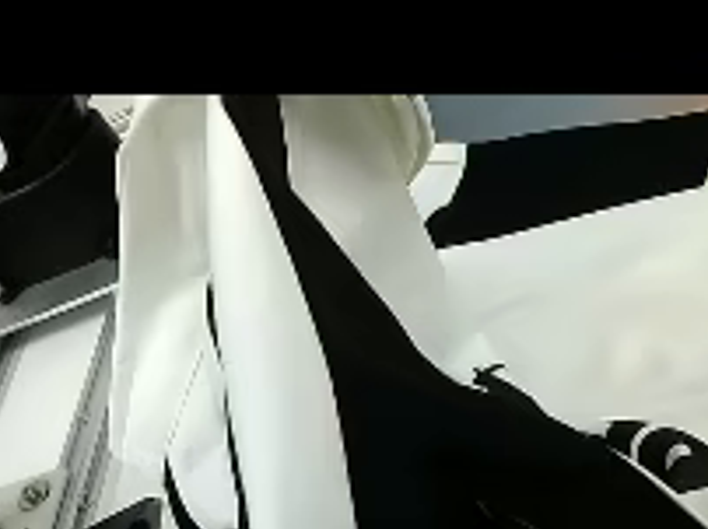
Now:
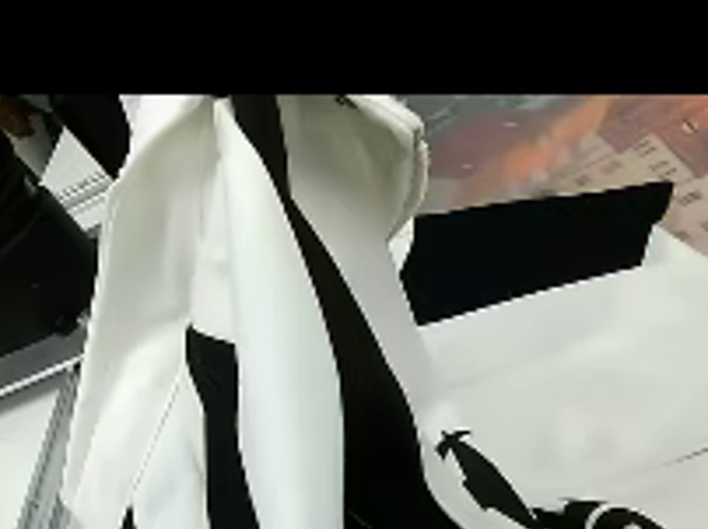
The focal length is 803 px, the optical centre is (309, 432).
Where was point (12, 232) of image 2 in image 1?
[62, 153]
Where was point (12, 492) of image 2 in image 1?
[60, 409]
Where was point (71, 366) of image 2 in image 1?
[118, 289]
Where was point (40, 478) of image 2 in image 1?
[89, 393]
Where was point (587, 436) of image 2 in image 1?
[635, 358]
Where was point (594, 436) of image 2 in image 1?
[642, 358]
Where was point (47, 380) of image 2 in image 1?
[93, 303]
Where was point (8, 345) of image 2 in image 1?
[56, 267]
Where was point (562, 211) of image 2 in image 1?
[620, 136]
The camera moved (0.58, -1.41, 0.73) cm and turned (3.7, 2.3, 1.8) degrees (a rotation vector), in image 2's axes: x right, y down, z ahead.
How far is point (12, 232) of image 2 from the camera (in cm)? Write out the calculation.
In image 1: (62, 153)
Lens distortion: small
Without the rotation = (62, 153) rotated by (-3.7, -2.3, -1.8) degrees = (24, 215)
Disparity in y = 215 − 232 = -17 px
Pixels from centre = 215 − 432 = -217 px
Depth = (focal length × move down − pixels from centre × move ahead) ÷ disparity = (803 × (-1.41) − (-217) × 0.73) ÷ (-17) = (-1132.23 − (-158.41)) ÷ (-17) = -973.82 ÷ (-17) = 57.3 cm
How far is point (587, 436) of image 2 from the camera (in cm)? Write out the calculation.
In image 1: (635, 358)
Lens distortion: small
Without the rotation = (635, 358) rotated by (-3.7, -2.3, -1.8) degrees = (595, 401)
Disparity in y = 401 − 436 = -35 px
Pixels from centre = 401 − 432 = -31 px
Depth = (focal length × move down − pixels from centre × move ahead) ÷ disparity = (803 × (-1.41) − (-31) × 0.73) ÷ (-35) = (-1132.23 − (-22.63)) ÷ (-35) = -1109.6 ÷ (-35) = 31.7 cm
